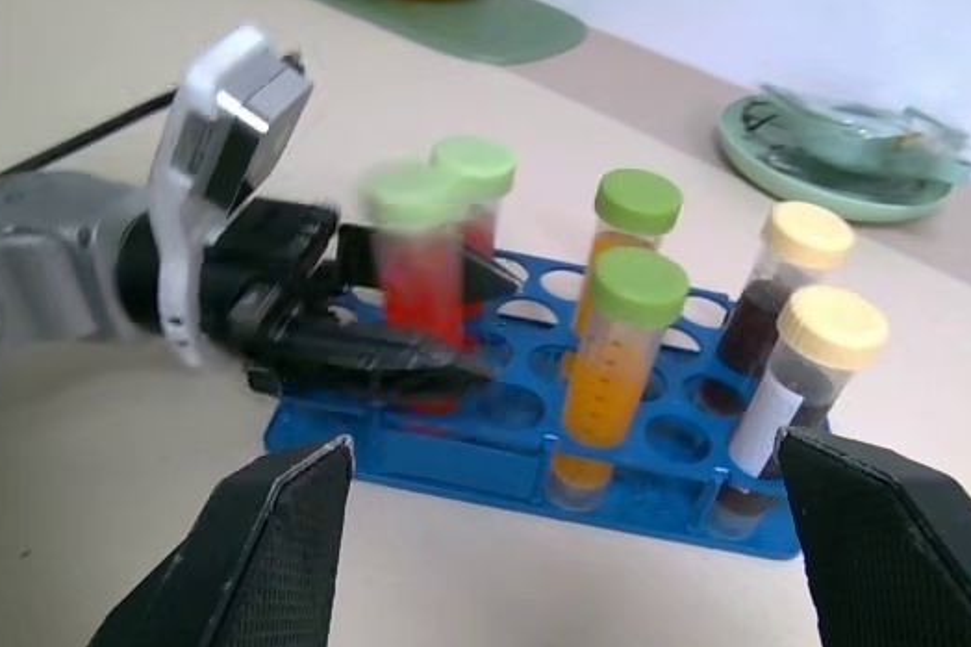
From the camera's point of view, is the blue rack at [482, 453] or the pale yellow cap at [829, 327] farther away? the blue rack
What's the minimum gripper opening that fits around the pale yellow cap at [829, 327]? roughly 3.2 centimeters
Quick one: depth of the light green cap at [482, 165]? roughly 28.7 centimeters
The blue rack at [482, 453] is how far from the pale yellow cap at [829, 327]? roughly 13.3 centimeters
